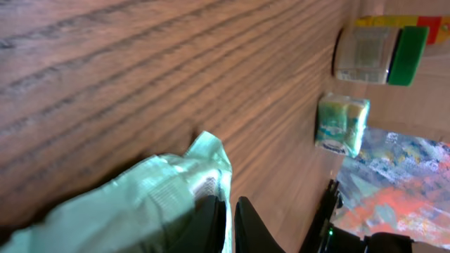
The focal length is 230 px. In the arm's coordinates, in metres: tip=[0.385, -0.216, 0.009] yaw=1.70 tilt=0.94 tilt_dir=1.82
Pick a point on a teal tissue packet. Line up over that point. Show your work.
Teal tissue packet: pixel (129, 217)
Spot straight below the gripper: (222, 207)
Offset right in the image ~ -0.037 m
Offset up in the image ~ 0.018 m (measured parallel to the ground, though from here the point appears below the landing spot)
Image right, in the arm's axes = (cos(yaw), sin(yaw)) = (cos(1.70), sin(1.70)) = (-0.129, 0.992)
Image up, in the arm's axes = (-sin(yaw), cos(yaw)) = (-0.992, -0.129)
Move = offset right * image right + offset up * image up = -0.037 * (-0.129, 0.992) + 0.018 * (-0.992, -0.129) = (-0.013, -0.039) m
Target = tip + move = (0.385, -0.216) + (-0.013, -0.039) = (0.372, -0.255) m
Length of the move = sqrt((-0.013)**2 + (-0.039)**2) = 0.041 m
Lined up before the move (within 0.02 m)? 0.041 >= 0.02, so no
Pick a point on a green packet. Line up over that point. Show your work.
Green packet: pixel (342, 111)
Spot straight below the gripper: (222, 207)
Offset right in the image ~ 0.216 m
Offset up in the image ~ -0.007 m (measured parallel to the ground, though from here the point appears above the landing spot)
Image right, in the arm's axes = (cos(yaw), sin(yaw)) = (cos(1.70), sin(1.70)) = (-0.129, 0.992)
Image up, in the arm's axes = (-sin(yaw), cos(yaw)) = (-0.992, -0.129)
Move = offset right * image right + offset up * image up = 0.216 * (-0.129, 0.992) + (-0.007) * (-0.992, -0.129) = (-0.021, 0.215) m
Target = tip + move = (0.385, -0.216) + (-0.021, 0.215) = (0.364, -0.001) m
Length of the move = sqrt((-0.021)**2 + 0.215**2) = 0.216 m
Lined up before the move (within 0.02 m)? 0.216 >= 0.02, so no
